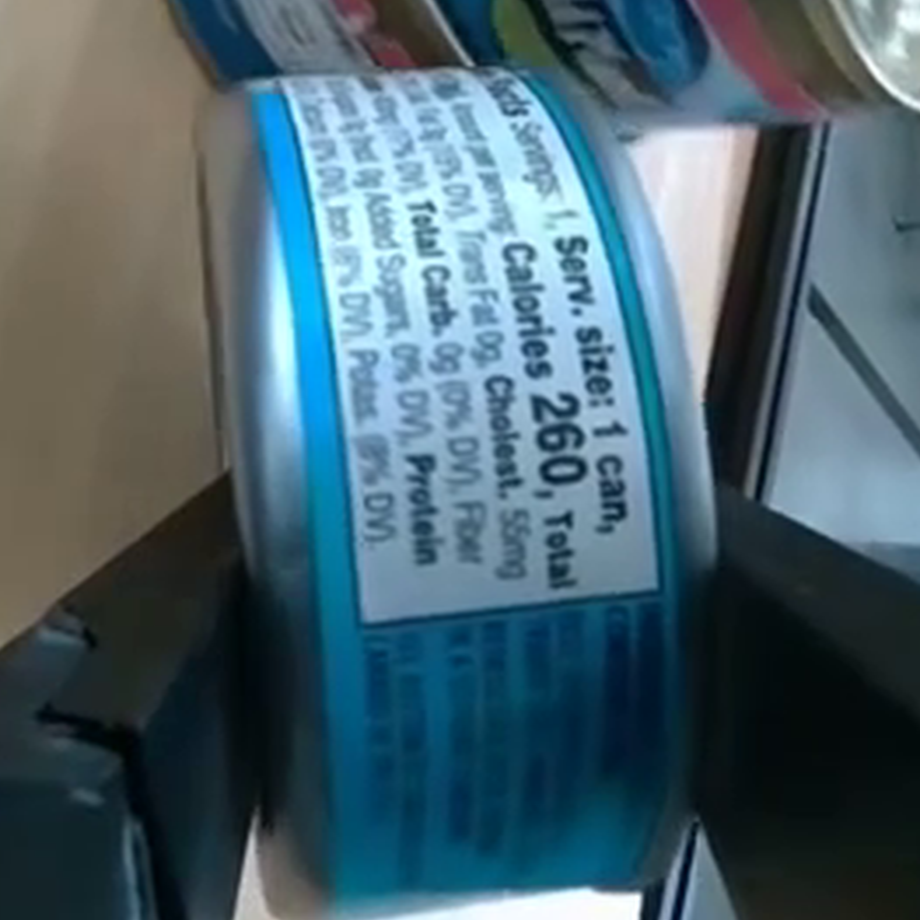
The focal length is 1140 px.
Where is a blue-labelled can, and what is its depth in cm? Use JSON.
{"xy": [463, 508], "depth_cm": 8.3}
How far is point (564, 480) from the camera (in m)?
0.08
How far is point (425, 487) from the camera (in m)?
0.08
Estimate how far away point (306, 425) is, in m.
0.08
